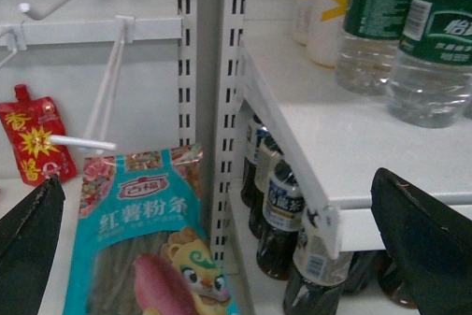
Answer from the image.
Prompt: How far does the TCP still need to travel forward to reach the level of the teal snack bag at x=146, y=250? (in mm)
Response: 234mm

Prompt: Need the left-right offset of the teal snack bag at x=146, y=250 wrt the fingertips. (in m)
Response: 0.050m left

